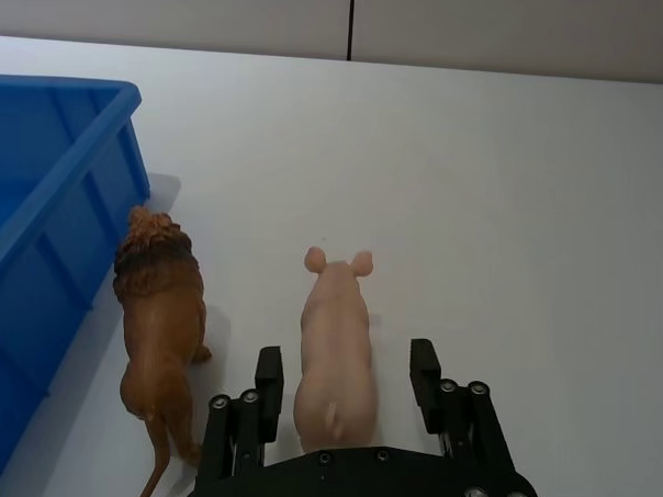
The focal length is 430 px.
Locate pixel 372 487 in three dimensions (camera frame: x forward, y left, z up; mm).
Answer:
(103, -10, -57)

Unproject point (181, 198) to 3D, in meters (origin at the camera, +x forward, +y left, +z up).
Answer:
(0.300, 0.104, 0.035)

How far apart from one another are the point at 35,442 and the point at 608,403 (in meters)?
0.254

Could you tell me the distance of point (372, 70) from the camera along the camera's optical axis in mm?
456

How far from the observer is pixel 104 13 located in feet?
1.528

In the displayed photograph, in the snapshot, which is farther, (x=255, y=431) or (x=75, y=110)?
(x=75, y=110)

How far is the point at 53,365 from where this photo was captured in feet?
0.644

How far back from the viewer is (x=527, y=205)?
30.9 centimetres

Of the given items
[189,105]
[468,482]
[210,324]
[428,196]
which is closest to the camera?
[468,482]

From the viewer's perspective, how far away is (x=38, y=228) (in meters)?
0.173

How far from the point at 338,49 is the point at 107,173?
0.328 metres

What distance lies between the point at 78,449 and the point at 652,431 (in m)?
0.249

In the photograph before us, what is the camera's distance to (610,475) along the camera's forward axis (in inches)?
6.99

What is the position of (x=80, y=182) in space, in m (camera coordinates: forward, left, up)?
(0.206, 0.120, 0.032)

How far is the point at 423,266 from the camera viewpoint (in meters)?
0.265

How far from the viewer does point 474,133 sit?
0.375 metres

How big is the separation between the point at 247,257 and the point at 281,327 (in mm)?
58

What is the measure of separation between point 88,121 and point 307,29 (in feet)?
0.923

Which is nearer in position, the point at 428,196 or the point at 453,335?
the point at 453,335

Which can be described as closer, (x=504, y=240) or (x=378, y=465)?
(x=378, y=465)

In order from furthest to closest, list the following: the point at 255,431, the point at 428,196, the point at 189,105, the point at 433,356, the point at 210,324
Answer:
the point at 189,105, the point at 428,196, the point at 210,324, the point at 433,356, the point at 255,431

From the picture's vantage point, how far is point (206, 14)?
1.509ft

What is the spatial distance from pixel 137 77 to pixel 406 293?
352 mm
